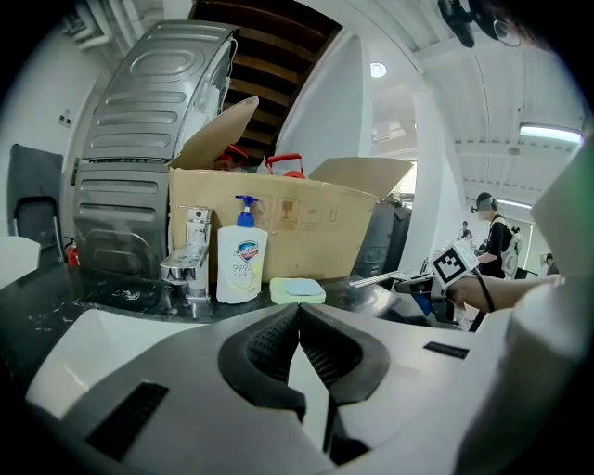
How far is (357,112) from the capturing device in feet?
2.150

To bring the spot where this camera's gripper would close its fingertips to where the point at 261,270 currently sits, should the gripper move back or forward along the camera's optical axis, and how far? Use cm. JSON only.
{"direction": "forward", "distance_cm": 17.4}

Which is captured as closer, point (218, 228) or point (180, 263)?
point (180, 263)

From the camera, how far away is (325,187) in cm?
31.4

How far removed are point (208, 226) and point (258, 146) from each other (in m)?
2.010

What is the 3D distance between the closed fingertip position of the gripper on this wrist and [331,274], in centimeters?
36.0

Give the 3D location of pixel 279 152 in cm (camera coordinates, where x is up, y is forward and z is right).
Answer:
(127.1, 190.9, -26.1)

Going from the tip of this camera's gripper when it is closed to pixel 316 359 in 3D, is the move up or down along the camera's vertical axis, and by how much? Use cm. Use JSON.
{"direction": "down", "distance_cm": 3.4}

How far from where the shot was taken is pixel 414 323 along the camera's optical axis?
24.2cm

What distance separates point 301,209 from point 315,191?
0.052 metres

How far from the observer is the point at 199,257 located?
0.164m

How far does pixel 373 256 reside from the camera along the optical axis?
3.483ft

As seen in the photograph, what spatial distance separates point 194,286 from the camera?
0.742 ft

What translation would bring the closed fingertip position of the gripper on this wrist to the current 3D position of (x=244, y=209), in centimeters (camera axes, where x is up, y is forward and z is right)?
(10.6, 14.1, -10.7)

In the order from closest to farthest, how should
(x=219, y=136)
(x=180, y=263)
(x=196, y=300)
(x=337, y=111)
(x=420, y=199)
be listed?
(x=180, y=263), (x=196, y=300), (x=219, y=136), (x=337, y=111), (x=420, y=199)

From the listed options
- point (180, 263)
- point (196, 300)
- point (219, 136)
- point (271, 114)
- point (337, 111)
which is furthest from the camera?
point (271, 114)

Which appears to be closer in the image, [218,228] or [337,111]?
[218,228]

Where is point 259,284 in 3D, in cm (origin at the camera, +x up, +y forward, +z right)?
(-10.2, 28.9, -8.2)

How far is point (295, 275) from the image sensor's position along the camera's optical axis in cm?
38.3

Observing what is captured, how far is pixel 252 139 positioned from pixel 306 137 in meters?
0.805

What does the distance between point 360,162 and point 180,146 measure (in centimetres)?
80.6

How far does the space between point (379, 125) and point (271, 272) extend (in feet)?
9.731

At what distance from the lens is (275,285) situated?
1.074ft

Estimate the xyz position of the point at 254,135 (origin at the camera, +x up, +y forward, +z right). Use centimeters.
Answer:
(131.7, 154.8, -55.0)

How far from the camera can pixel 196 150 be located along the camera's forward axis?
264mm

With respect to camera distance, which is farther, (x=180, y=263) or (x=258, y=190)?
(x=258, y=190)

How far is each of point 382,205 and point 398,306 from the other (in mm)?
897
